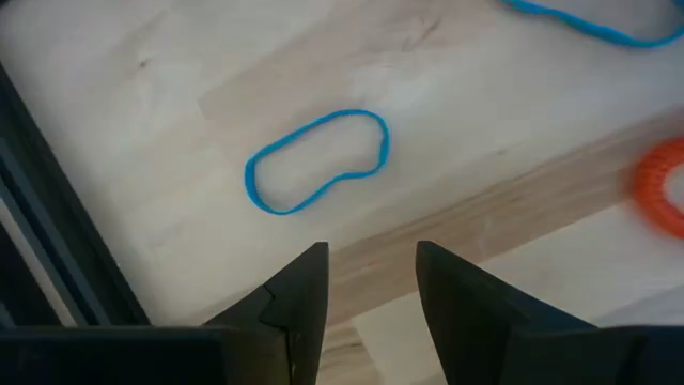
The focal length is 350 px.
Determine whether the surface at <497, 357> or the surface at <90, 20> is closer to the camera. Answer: The surface at <497, 357>.
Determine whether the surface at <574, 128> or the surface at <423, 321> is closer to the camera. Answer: The surface at <574, 128>.
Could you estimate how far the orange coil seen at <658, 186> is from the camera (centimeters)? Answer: 13.9 centimetres.
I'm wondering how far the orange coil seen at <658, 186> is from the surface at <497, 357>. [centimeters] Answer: 13.1 centimetres.
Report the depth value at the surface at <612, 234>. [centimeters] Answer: 14.6 centimetres.
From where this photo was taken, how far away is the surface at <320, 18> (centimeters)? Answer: 15.3 centimetres.
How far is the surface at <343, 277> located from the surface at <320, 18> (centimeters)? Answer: 12.0 centimetres.
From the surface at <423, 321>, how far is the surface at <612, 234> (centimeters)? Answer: 9.0 centimetres.
